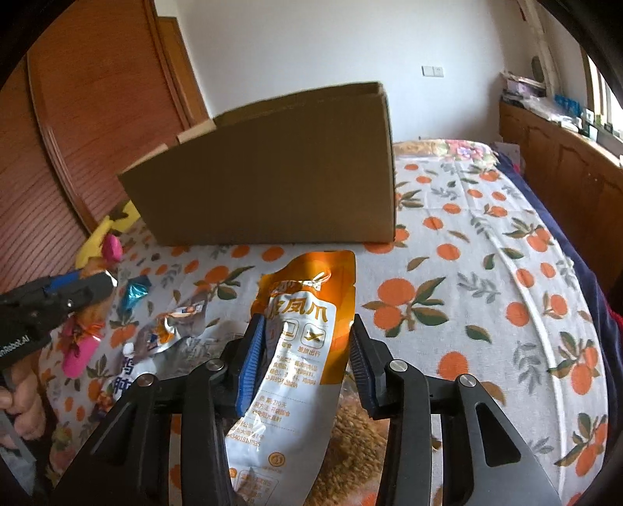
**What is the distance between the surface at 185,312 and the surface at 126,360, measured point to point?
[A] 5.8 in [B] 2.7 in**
[B]

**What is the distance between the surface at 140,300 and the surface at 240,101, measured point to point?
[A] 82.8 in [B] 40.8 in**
[A]

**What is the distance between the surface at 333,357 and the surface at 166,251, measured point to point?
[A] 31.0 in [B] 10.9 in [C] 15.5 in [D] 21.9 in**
[B]

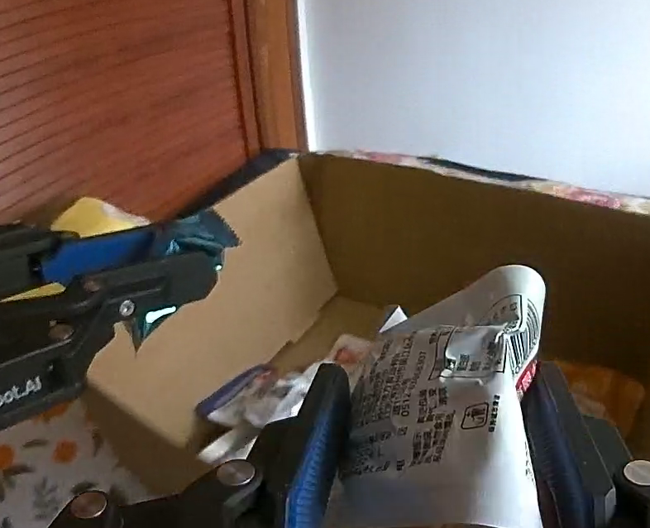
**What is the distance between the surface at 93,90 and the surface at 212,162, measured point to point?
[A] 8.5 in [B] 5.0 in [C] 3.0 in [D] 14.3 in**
[D]

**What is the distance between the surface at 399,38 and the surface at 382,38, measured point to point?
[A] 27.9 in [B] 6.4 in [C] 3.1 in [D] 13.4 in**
[C]

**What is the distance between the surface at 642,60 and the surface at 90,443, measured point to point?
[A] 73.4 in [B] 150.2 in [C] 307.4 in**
[A]

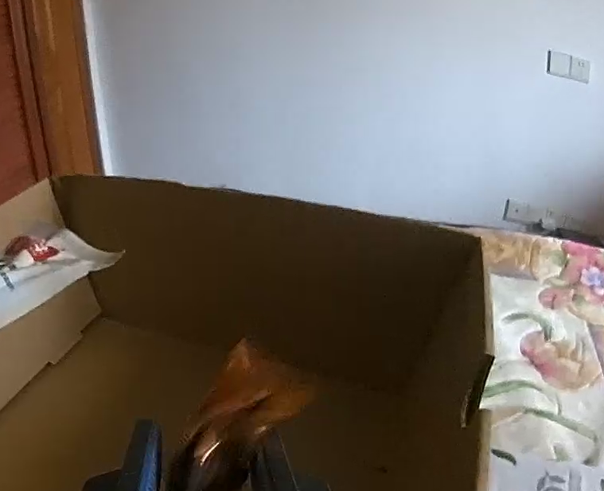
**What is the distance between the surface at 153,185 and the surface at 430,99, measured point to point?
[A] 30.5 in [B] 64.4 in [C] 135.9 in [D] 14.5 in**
[B]

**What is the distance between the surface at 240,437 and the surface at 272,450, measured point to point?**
0.3 in

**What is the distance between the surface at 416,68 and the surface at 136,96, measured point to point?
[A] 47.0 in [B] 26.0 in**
[A]

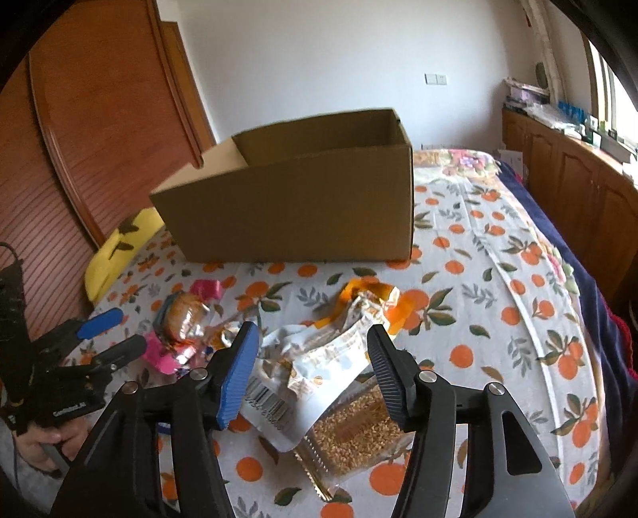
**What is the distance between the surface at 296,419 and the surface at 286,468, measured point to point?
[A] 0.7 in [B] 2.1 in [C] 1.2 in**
[B]

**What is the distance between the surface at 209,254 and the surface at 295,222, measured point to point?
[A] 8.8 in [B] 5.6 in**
[B]

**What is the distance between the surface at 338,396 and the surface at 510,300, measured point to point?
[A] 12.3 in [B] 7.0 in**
[B]

